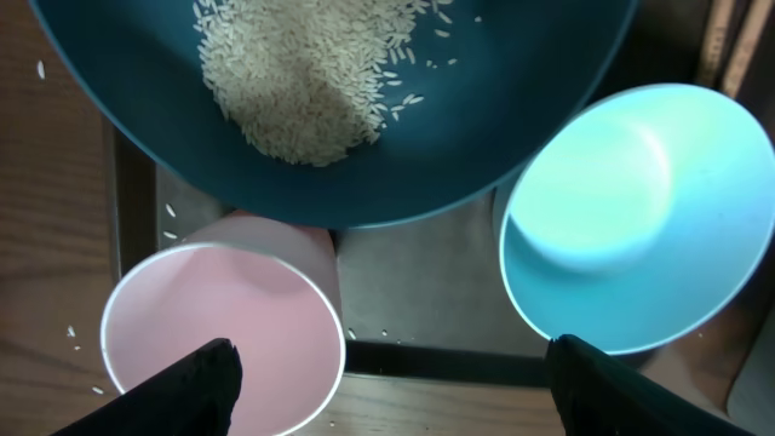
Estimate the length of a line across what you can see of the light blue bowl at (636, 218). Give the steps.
Real span ≈ 11.7 cm
Opposite edges: (533, 328), (748, 113)
Span in the image = sqrt((748 - 533)^2 + (328 - 113)^2) = 304 px
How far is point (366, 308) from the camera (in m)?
0.220
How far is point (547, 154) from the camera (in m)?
0.195
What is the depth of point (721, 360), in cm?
25.0
